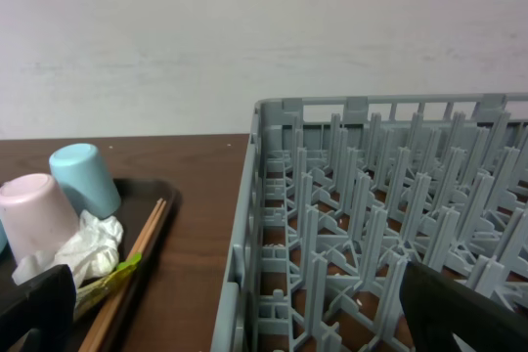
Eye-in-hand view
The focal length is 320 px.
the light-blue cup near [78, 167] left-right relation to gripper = Left
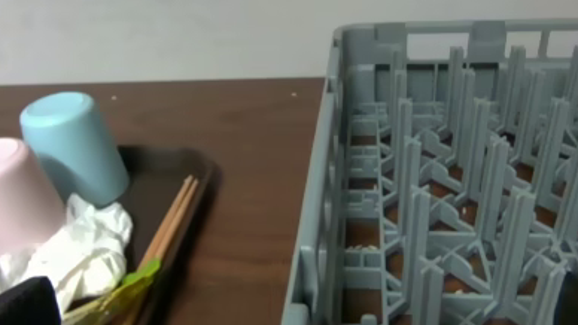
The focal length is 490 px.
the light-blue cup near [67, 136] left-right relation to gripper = Left
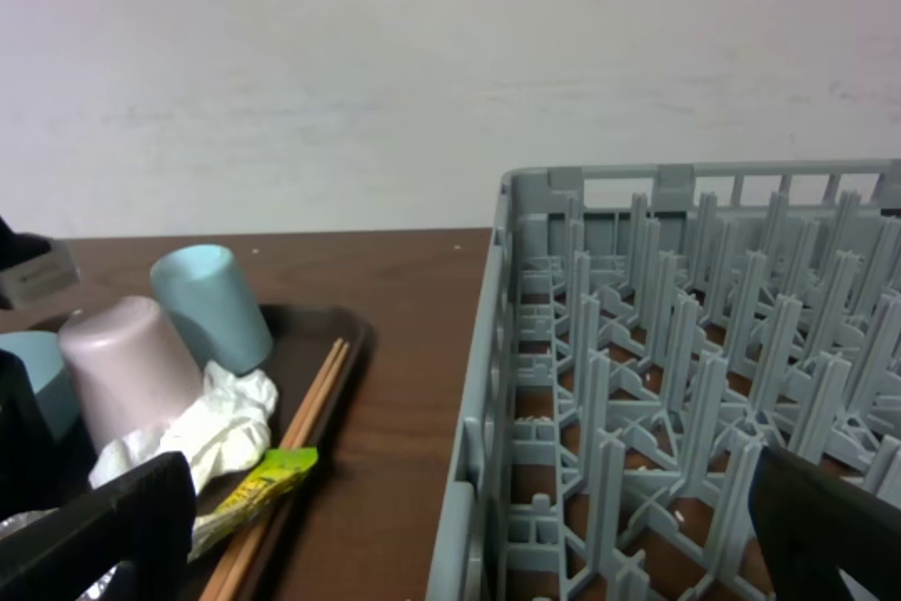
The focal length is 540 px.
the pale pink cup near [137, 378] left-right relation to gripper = Left
